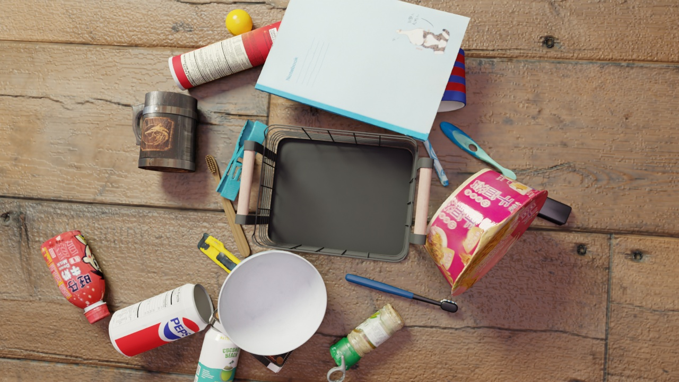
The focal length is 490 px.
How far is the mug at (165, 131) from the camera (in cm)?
72.5
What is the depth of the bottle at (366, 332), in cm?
69.8
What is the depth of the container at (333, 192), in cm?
66.7
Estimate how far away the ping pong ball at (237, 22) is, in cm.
73.8
